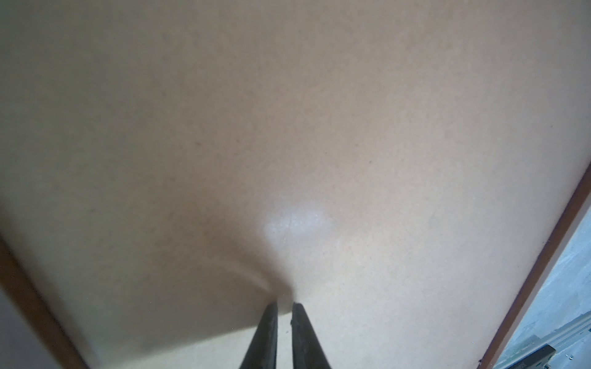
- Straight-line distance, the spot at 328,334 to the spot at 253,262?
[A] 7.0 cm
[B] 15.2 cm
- A
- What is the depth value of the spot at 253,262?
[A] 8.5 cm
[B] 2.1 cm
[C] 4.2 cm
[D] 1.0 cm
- A
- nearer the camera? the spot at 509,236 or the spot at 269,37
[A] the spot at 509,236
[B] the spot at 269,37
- B
